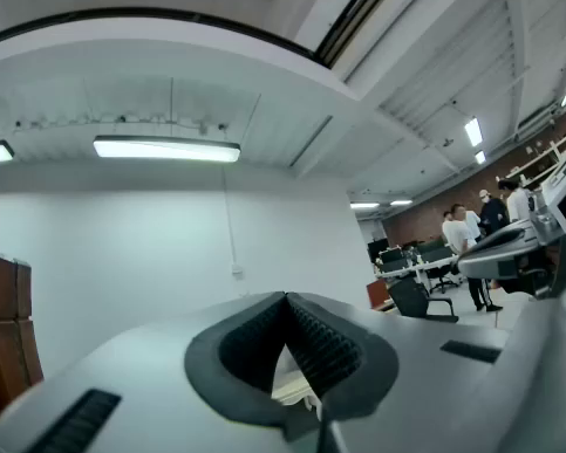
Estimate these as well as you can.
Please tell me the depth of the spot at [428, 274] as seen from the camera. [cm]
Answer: About 364 cm
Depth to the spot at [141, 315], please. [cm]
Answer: About 121 cm
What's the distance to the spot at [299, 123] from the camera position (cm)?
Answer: About 169 cm
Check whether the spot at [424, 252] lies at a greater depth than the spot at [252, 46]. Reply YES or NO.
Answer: YES
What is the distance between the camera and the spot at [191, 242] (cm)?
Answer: About 160 cm
